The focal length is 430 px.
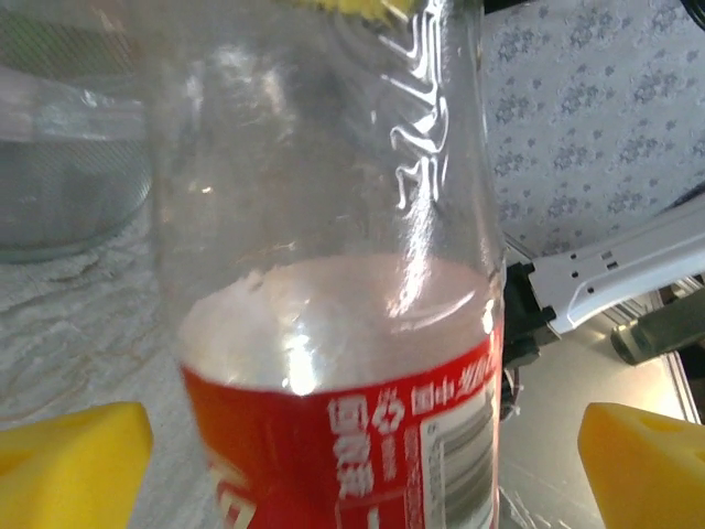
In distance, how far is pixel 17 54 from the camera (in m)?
0.172

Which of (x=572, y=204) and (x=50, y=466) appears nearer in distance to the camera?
(x=50, y=466)

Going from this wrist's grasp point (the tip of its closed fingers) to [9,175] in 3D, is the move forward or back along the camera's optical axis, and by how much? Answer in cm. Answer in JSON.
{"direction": "forward", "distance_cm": 14.2}

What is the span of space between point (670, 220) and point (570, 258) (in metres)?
0.086

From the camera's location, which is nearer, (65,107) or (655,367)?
(65,107)

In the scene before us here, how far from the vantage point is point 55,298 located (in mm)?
324

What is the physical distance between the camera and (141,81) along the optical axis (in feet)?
0.728

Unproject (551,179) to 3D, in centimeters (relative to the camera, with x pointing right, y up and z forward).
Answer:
(29.9, 13.3, 66.4)

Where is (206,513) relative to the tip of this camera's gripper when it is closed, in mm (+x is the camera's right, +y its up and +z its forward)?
(-108, -140, 209)

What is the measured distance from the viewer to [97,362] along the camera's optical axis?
0.316 m

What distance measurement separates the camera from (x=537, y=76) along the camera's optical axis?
57.5 cm

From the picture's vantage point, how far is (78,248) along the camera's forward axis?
0.344 meters

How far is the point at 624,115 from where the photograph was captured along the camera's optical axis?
577 mm

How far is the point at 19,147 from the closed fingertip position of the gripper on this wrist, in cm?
23.9

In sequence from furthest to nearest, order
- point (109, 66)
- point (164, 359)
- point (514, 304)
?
point (514, 304), point (164, 359), point (109, 66)

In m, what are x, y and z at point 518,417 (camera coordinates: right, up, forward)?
(0.196, -0.186, 0.525)

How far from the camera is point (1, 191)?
0.241 metres

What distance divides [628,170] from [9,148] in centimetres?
70.3

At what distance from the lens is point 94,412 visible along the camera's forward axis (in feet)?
0.277

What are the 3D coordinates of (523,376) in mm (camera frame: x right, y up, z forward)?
(217, -145, 563)

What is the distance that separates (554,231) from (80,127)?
688 millimetres

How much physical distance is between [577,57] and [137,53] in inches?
21.37

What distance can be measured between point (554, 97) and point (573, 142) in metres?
0.074

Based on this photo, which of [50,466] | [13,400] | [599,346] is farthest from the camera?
[599,346]

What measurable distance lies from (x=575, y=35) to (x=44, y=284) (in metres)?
0.628

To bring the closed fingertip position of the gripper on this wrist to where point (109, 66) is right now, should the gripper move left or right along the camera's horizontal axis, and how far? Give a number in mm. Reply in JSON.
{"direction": "left", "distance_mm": 120}

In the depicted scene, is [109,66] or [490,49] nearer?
[109,66]
